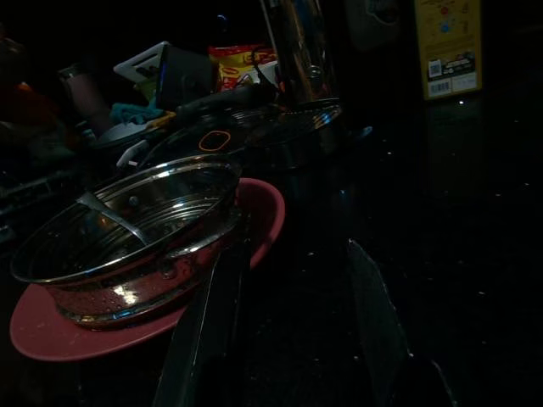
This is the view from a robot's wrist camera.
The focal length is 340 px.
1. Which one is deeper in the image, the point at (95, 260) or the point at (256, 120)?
point at (256, 120)
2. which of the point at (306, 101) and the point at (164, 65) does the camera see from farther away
point at (164, 65)
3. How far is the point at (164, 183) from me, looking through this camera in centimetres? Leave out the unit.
28.4
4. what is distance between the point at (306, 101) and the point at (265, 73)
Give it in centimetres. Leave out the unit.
26.9
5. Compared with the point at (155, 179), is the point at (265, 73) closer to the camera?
no
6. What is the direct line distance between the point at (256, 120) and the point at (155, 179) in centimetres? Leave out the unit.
30.9
